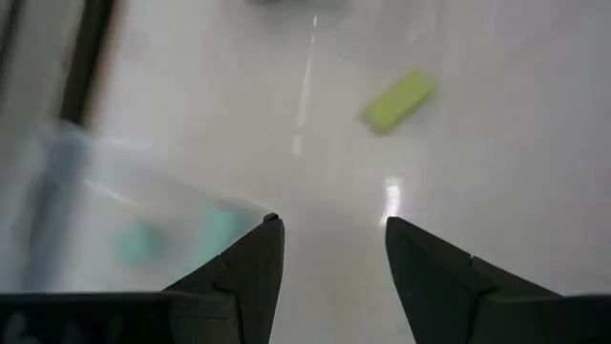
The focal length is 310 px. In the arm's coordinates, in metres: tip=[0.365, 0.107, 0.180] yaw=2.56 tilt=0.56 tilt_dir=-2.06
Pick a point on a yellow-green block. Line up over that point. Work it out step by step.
Yellow-green block: pixel (402, 98)
Where the gripper would land: (331, 236)
Gap right in the image ≈ 0.066 m
Gap up in the image ≈ 0.121 m
Image right, in the arm's axes = (cos(yaw), sin(yaw)) = (cos(2.56), sin(2.56)) = (-0.836, 0.549)
Image up, in the arm's axes = (-sin(yaw), cos(yaw)) = (-0.549, -0.836)
Move = gap right · image right + gap up · image up = 0.066 · (-0.836, 0.549) + 0.121 · (-0.549, -0.836) = (-0.122, -0.065) m
New position = tip + move = (0.365, 0.107) + (-0.122, -0.065) = (0.243, 0.042) m
Distance to move = √((-0.122)² + (-0.065)²) = 0.138 m
Lined up already (within 0.02 m)? 0.138 ≥ 0.02, so no
